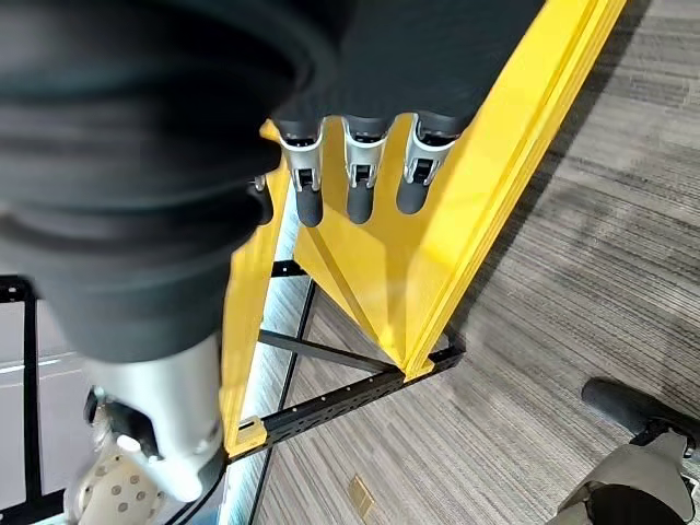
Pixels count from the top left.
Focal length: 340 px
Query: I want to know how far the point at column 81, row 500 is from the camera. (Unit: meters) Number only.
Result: 0.247
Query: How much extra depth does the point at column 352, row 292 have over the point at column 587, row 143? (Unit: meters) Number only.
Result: 0.172
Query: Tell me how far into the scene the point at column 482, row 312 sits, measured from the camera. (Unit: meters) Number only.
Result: 0.704
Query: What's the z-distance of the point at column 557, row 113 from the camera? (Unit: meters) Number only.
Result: 0.411
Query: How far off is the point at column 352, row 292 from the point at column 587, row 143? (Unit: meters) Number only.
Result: 0.470
